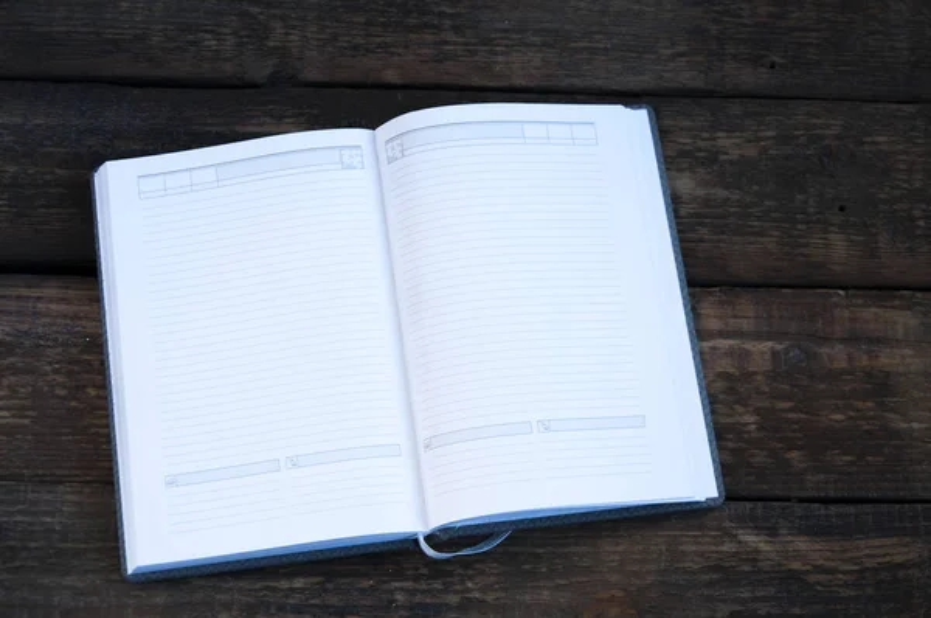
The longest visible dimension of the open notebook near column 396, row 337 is 27.7 centimeters.
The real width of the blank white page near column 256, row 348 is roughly 13.7 centimeters.
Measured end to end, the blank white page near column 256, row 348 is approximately 19.3 centimeters.
